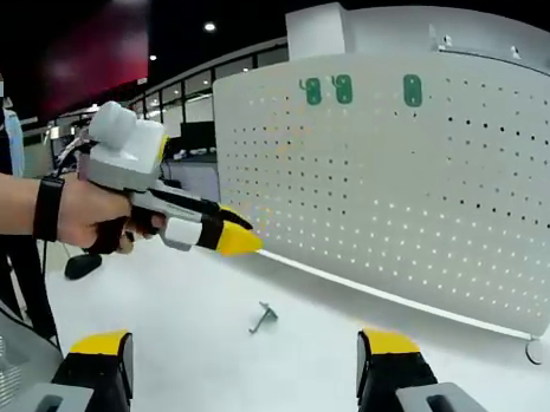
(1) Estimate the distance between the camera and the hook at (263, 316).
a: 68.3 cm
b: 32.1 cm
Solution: b
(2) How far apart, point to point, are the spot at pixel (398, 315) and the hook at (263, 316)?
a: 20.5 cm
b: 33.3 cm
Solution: a
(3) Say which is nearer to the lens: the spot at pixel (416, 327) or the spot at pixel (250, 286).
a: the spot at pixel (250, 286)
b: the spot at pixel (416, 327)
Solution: b
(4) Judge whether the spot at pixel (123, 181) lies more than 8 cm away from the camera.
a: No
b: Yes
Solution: b
